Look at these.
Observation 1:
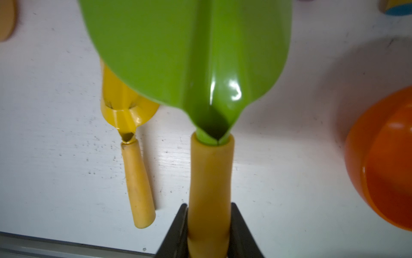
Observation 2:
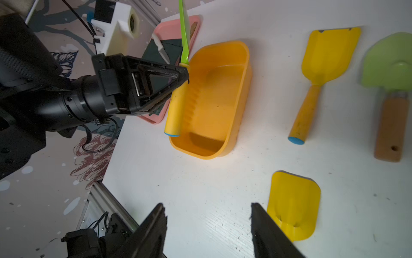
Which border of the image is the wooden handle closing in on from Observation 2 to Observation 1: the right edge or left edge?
left edge
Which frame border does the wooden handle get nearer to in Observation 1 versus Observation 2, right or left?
left
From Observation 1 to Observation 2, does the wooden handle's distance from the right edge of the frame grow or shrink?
shrink
